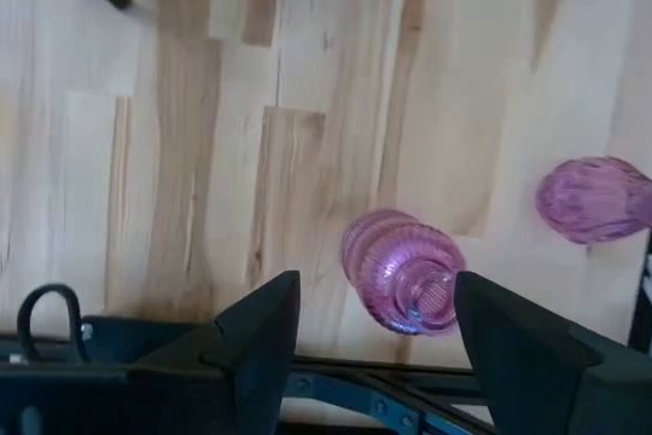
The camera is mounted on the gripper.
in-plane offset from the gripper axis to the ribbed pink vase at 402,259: Right: 1.7 cm, down: 2.8 cm
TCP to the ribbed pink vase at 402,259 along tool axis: 7.9 cm
